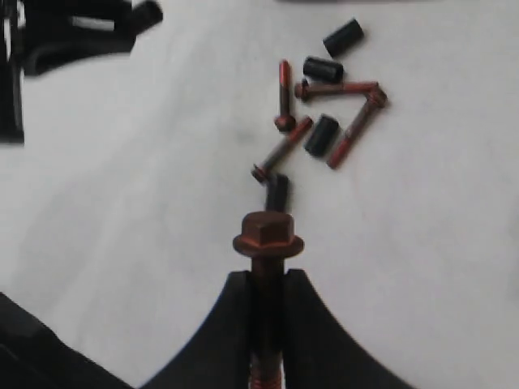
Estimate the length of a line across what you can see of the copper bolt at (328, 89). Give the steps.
Real size ≈ 7.3 cm
Opposite edges: (294, 89), (372, 89)
Apparent size = 372 - 294 = 78 px
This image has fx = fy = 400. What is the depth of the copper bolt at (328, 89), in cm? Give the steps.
Distance = focal length × real size / apparent size = 400 × 7.3 / 78 = 37.4 cm
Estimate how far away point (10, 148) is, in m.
0.57
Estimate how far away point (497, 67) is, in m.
0.32
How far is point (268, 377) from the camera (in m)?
0.11
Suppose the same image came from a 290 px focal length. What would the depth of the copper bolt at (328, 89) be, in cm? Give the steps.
Distance = focal length × real size / apparent size = 290 × 7.3 / 78 = 27.1 cm
